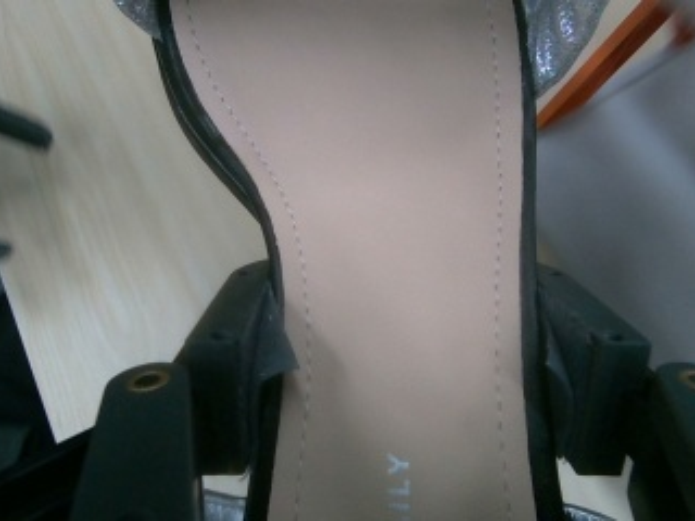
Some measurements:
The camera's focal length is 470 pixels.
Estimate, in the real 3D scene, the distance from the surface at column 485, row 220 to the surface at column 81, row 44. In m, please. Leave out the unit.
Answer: 0.365
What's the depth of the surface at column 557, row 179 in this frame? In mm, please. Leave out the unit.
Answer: 270
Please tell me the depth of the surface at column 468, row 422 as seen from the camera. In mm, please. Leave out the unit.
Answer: 89
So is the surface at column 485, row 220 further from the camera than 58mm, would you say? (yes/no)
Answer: yes
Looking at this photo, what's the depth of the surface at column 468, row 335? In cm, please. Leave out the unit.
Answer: 9.1
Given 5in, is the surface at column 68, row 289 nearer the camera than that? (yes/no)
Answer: no
